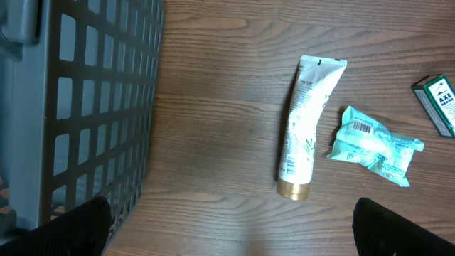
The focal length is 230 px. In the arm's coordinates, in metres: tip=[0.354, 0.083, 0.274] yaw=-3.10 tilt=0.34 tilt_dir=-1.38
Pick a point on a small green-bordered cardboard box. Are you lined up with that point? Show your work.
Small green-bordered cardboard box: pixel (434, 89)
Spot straight below the gripper: (237, 129)
Gap right in the picture ≈ 0.276 m
Gap up in the picture ≈ 0.064 m
Picture right, in the arm's axes = (cos(yaw), sin(yaw)) = (cos(-3.10), sin(-3.10)) = (-0.999, -0.042)
Picture up, in the arm's axes = (-sin(yaw), cos(yaw)) = (0.042, -0.999)
Move = gap right × picture right + gap up × picture up = 0.276 × (-0.999, -0.042) + 0.064 × (0.042, -0.999) = (-0.273, -0.076) m
Goal = tip + move = (0.354, 0.083) + (-0.273, -0.076) = (0.081, 0.007) m
Distance to move = √((-0.273)² + (-0.076)²) = 0.283 m
Lined up (within 0.02 m)? 0.283 ≥ 0.02, so no
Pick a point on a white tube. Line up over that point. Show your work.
White tube: pixel (320, 72)
Spot straight below the gripper: (237, 129)
Gap right in the picture ≈ 0.112 m
Gap up in the picture ≈ 0.085 m
Picture right, in the arm's axes = (cos(yaw), sin(yaw)) = (cos(-3.10), sin(-3.10)) = (-0.999, -0.042)
Picture up, in the arm's axes = (-sin(yaw), cos(yaw)) = (0.042, -0.999)
Move = gap right × picture right + gap up × picture up = 0.112 × (-0.999, -0.042) + 0.085 × (0.042, -0.999) = (-0.108, -0.090) m
Goal = tip + move = (0.354, 0.083) + (-0.108, -0.090) = (0.246, -0.007) m
Distance to move = √((-0.108)² + (-0.090)²) = 0.141 m
Lined up before moving (within 0.02 m)? 0.141 ≥ 0.02, so no
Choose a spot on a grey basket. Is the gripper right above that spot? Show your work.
Grey basket: pixel (78, 84)
Spot straight below the gripper: (237, 129)
Gap right in the picture ≈ -0.103 m
Gap up in the picture ≈ 0.055 m
Picture right, in the arm's axes = (cos(yaw), sin(yaw)) = (cos(-3.10), sin(-3.10)) = (-0.999, -0.042)
Picture up, in the arm's axes = (-sin(yaw), cos(yaw)) = (0.042, -0.999)
Move = gap right × picture right + gap up × picture up = -0.103 × (-0.999, -0.042) + 0.055 × (0.042, -0.999) = (0.105, -0.051) m
Goal = tip + move = (0.354, 0.083) + (0.105, -0.051) = (0.459, 0.032) m
Distance to move = √(0.105² + (-0.051)²) = 0.117 m
Lined up (within 0.02 m)? 0.117 ≥ 0.02, so no
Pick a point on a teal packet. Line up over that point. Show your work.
Teal packet: pixel (375, 148)
Spot straight below the gripper: (237, 129)
Gap right in the picture ≈ 0.194 m
Gap up in the picture ≈ -0.018 m
Picture right, in the arm's axes = (cos(yaw), sin(yaw)) = (cos(-3.10), sin(-3.10)) = (-0.999, -0.042)
Picture up, in the arm's axes = (-sin(yaw), cos(yaw)) = (0.042, -0.999)
Move = gap right × picture right + gap up × picture up = 0.194 × (-0.999, -0.042) + (-0.018) × (0.042, -0.999) = (-0.195, 0.010) m
Goal = tip + move = (0.354, 0.083) + (-0.195, 0.010) = (0.159, 0.093) m
Distance to move = √((-0.195)² + 0.010²) = 0.195 m
Lined up before moving (within 0.02 m)? 0.195 ≥ 0.02, so no
